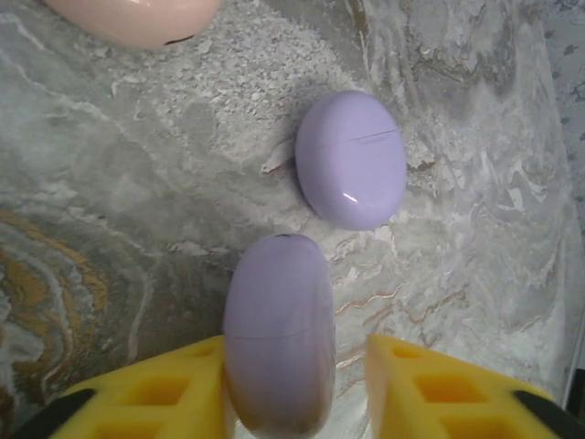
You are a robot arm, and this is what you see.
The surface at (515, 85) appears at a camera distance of 12.5 inches.
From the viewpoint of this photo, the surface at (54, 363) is 2.9 inches away.
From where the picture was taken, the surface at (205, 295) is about 3.8 inches away.
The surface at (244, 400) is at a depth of 2.8 inches.
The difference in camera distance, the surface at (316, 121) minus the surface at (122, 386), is 2.0 inches.
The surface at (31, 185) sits 2.9 inches from the camera.
